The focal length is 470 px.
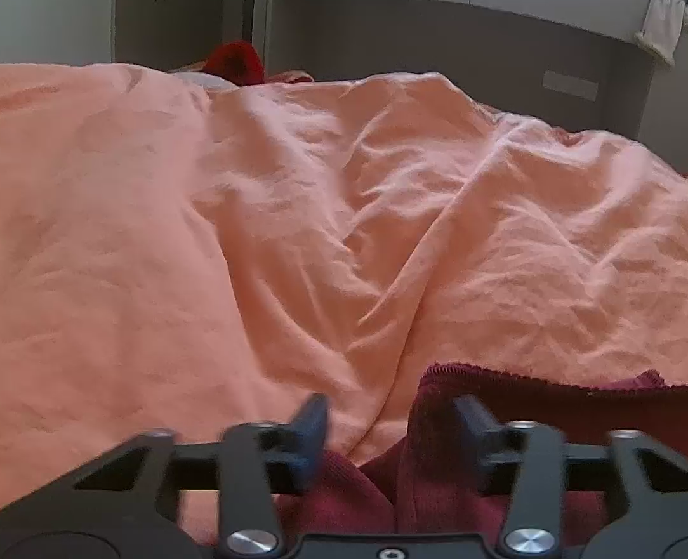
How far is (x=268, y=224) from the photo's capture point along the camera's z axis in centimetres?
31.2

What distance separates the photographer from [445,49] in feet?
6.084

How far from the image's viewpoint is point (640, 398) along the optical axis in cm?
15.2

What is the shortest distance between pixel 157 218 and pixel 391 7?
1925mm

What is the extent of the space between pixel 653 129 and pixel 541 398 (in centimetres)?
163.3

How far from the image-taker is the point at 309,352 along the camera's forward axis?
235mm

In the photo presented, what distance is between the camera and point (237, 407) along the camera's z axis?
182 millimetres

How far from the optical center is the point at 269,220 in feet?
1.035

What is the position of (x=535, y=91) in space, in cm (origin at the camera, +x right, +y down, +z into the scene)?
(82.4, -83.4, 184.3)

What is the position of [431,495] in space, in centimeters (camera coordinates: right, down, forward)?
(2.4, 6.2, 12.5)

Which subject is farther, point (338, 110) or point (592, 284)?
point (338, 110)

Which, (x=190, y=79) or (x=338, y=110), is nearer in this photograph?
(x=338, y=110)

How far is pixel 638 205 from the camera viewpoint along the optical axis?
352 mm

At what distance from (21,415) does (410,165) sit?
342mm

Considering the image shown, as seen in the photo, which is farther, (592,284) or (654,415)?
(592,284)

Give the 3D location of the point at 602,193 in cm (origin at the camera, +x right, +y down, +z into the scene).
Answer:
(22.8, -7.8, 37.2)

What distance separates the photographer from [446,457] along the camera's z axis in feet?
0.454

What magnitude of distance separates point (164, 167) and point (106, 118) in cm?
16.8

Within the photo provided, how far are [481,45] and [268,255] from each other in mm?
1919

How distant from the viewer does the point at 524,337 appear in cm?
22.9

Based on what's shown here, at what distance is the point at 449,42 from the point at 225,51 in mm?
1230

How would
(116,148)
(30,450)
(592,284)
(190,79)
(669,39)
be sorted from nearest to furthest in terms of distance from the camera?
(30,450), (592,284), (116,148), (190,79), (669,39)

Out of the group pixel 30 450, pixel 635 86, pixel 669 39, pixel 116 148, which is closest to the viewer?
pixel 30 450
